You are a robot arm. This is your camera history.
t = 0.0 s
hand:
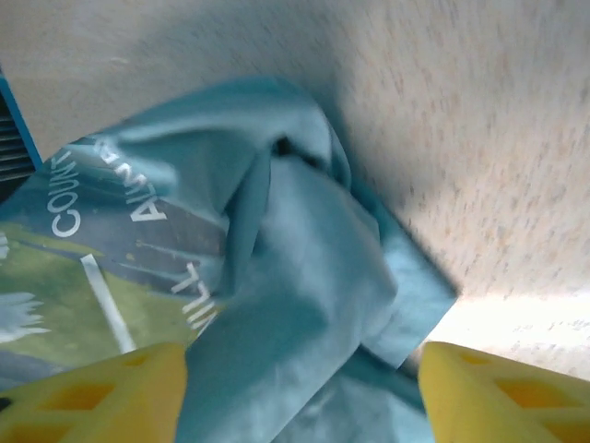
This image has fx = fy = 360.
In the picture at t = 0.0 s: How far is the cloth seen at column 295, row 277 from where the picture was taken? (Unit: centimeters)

16.5

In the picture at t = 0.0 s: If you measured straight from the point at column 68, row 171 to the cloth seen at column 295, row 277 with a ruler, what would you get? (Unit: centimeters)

10.2

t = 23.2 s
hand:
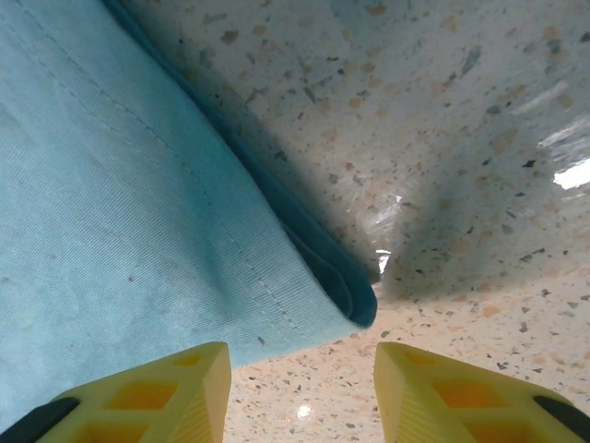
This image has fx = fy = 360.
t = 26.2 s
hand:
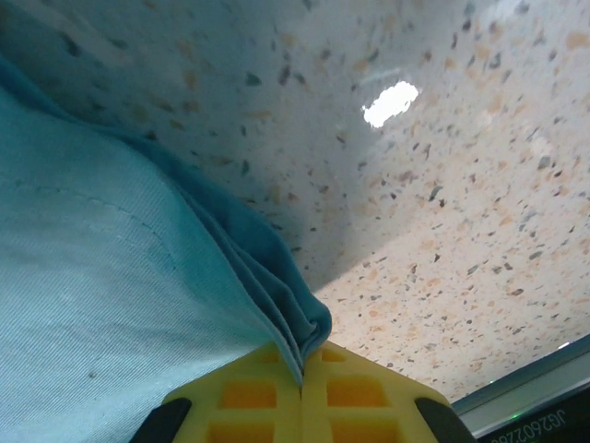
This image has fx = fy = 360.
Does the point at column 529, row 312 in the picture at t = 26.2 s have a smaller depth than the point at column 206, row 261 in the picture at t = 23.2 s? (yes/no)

No

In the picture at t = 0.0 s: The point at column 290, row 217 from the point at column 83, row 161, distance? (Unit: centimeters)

9.0

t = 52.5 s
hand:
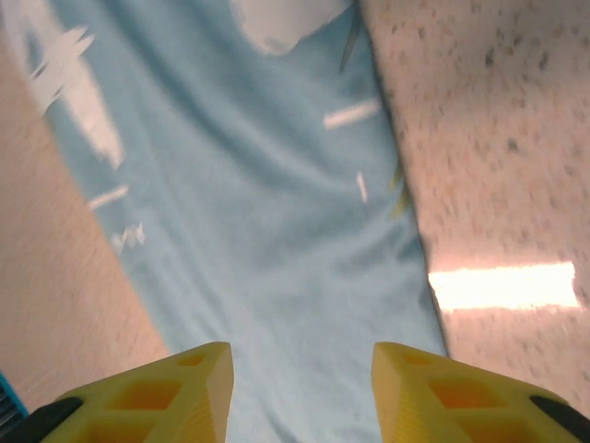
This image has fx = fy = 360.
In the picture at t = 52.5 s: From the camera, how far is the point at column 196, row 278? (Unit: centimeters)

24.2

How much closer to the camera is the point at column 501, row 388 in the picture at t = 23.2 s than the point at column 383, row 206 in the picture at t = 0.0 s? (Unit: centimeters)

14.8

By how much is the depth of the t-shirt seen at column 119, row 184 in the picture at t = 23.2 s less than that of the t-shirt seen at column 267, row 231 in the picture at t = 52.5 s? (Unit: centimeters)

10.5

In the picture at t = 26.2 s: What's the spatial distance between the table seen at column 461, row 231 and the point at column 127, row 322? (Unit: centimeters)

9.0

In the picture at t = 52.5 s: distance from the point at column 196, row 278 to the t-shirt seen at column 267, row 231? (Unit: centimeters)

7.5

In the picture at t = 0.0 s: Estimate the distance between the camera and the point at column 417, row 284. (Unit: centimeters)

21.6

